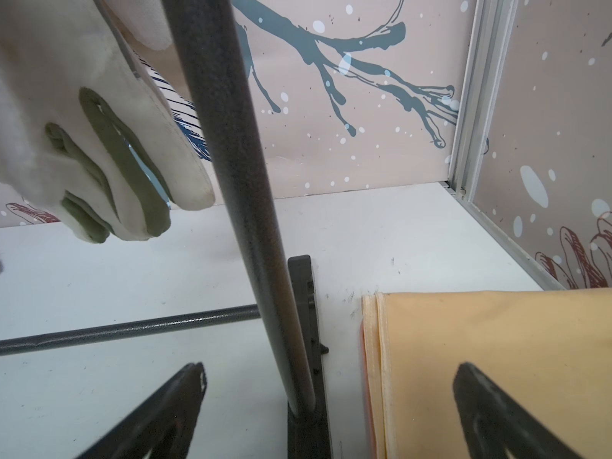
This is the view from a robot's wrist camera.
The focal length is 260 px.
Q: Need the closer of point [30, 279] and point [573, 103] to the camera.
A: Point [573, 103]
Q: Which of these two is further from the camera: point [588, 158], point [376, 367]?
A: Point [588, 158]
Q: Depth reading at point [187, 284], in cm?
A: Approximately 32.6 centimeters
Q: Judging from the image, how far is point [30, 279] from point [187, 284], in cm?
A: Approximately 22.7 centimeters
